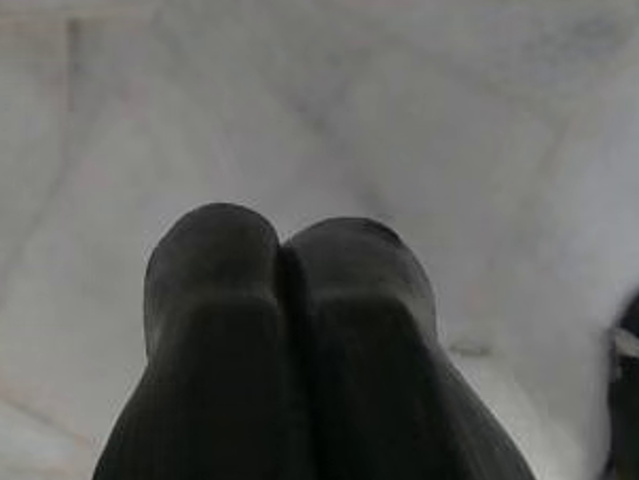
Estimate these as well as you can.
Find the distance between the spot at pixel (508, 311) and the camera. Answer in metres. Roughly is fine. I'd say 0.65 metres.
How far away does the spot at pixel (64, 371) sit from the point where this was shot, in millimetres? 623 millimetres or so.
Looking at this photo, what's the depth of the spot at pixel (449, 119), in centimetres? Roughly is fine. Approximately 64 centimetres.
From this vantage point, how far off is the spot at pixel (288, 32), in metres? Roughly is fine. Around 0.63 metres.
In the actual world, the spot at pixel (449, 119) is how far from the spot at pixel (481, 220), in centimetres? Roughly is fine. Best guess: 8 centimetres.
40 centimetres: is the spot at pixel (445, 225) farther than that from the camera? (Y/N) Y
